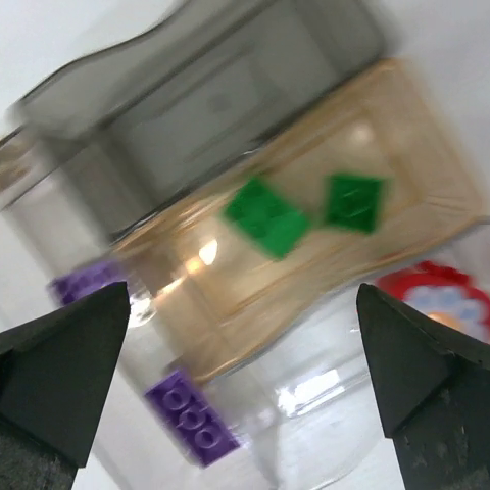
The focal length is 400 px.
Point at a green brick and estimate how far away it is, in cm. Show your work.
Pixel: (265, 216)
Opposite edges: (235, 192), (296, 244)
Span in the image = √((296 - 235)² + (244 - 192)²) = 80 px
Actual span ≈ 4.5 cm
Depth = focal length · actual span / span in the image = 400 · 4.5 / 80 = 22.5 cm
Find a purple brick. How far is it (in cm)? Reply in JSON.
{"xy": [192, 425], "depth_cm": 25.3}
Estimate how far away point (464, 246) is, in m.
0.24
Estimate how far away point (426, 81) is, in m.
0.23
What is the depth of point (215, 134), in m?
0.24
